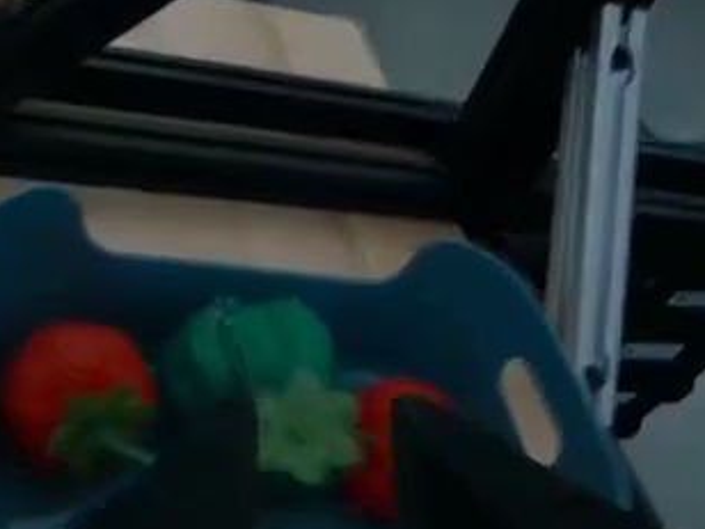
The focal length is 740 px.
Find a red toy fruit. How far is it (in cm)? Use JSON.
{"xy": [76, 385], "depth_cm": 19.4}
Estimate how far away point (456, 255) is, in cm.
22.1
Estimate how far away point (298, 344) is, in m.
0.20
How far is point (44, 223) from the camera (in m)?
0.19
